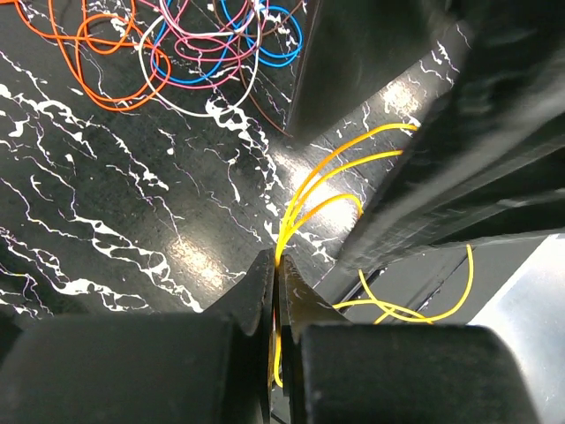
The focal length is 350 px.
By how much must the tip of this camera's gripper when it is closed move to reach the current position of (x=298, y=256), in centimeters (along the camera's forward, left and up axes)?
(20.2, -1.7, -2.3)

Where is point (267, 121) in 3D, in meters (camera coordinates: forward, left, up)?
(0.331, 0.016, 0.090)

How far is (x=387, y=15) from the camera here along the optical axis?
0.112 metres

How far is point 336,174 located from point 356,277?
0.364 ft

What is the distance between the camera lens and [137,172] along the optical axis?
321mm

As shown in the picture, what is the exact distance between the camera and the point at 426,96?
13.74 inches

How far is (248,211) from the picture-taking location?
0.339 meters

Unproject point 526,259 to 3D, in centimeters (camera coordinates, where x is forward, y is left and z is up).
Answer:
(38.3, -27.3, -4.9)

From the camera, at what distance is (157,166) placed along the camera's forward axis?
0.323 m

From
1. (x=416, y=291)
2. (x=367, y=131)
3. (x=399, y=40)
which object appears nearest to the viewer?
(x=399, y=40)

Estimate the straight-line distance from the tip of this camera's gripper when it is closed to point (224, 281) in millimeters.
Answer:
209

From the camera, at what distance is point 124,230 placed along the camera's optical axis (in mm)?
326

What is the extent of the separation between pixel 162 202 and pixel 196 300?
0.102 meters

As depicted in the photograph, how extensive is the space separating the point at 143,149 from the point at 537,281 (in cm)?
45.1

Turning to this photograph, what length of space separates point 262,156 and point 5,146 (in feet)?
0.753

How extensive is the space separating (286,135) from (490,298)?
29.0cm

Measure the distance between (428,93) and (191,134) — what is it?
24.1 centimetres

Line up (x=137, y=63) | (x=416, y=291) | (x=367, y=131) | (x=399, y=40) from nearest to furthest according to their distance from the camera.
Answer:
(x=399, y=40) → (x=137, y=63) → (x=367, y=131) → (x=416, y=291)

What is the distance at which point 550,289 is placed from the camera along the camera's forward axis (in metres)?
0.397

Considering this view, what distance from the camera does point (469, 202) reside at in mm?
93

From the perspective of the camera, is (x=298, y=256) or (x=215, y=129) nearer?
(x=215, y=129)

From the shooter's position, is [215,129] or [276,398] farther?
[276,398]

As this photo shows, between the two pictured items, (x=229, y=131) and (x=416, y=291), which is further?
(x=416, y=291)

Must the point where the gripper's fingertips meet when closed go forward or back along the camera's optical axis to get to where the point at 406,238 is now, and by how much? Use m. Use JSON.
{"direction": "back", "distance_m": 0.042}

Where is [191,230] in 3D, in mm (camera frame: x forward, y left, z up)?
(334, 90, -15)

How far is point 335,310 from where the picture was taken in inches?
3.27

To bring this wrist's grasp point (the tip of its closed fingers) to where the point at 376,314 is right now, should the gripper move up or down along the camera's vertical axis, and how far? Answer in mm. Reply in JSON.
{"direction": "down", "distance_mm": 87}
